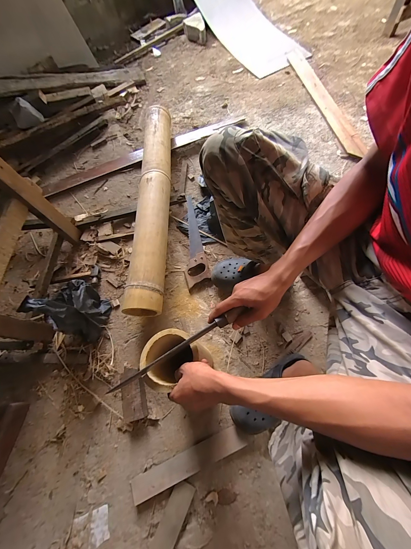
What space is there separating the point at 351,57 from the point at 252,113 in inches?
27.87

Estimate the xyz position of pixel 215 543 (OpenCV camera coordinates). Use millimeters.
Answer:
(24, 640, 520)

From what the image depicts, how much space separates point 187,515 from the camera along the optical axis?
548 mm

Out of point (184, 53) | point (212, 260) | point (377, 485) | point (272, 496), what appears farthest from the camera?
point (184, 53)

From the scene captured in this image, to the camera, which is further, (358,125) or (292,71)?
(292,71)

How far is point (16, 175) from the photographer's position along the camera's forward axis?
63.2 cm

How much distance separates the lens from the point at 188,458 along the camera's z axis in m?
0.582

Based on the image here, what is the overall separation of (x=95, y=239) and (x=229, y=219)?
23.96 inches

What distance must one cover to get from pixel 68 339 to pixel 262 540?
2.458 feet

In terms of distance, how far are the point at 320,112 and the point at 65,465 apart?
1748mm

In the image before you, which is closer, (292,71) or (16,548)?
(16,548)

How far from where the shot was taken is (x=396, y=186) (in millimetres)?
264

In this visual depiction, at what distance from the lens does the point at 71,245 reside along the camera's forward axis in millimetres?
914

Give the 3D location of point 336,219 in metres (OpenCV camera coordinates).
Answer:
(0.221, -0.092, 0.366)

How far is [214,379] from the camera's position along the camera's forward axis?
1.149 feet

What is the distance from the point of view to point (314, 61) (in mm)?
1304

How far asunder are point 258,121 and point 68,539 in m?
1.715

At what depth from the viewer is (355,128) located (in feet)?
3.395

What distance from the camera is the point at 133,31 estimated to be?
1.538 m

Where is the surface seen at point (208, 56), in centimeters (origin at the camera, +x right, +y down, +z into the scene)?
(2.1, -146.8, 146.9)

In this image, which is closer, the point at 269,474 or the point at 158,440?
the point at 269,474

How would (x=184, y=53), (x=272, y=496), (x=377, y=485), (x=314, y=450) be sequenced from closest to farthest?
(x=377, y=485) < (x=314, y=450) < (x=272, y=496) < (x=184, y=53)

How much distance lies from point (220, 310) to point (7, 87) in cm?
162.7
